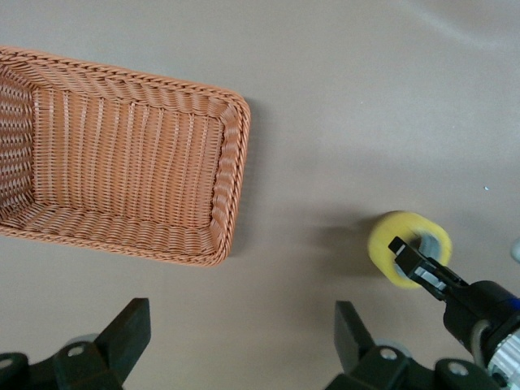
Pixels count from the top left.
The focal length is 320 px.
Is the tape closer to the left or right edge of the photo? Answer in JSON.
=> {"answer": "right"}
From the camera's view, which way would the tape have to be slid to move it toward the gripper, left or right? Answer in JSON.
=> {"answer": "left"}
